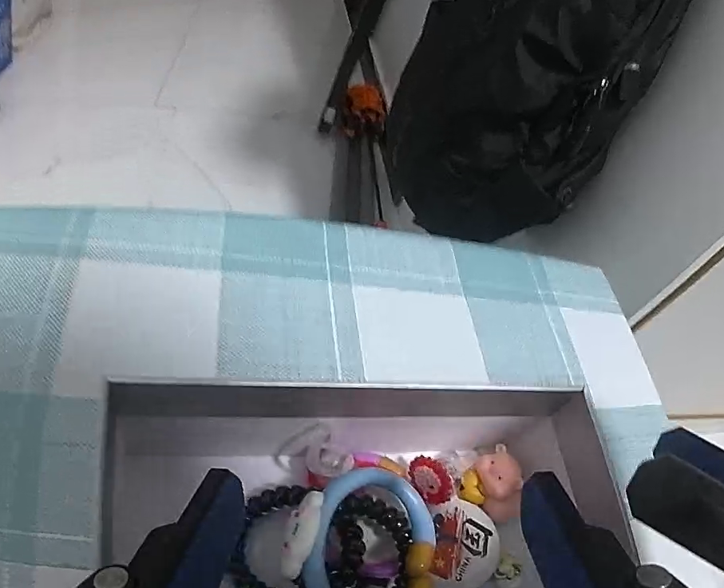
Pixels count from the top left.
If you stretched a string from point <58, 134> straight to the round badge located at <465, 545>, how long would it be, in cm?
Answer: 105.4 centimetres
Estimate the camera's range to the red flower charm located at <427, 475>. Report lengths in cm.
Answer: 19.2 centimetres
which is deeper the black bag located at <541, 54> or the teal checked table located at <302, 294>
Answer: The black bag
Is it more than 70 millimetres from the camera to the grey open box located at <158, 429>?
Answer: Yes
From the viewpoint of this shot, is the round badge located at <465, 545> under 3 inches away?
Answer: No
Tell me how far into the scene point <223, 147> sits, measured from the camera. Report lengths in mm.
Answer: 969 millimetres
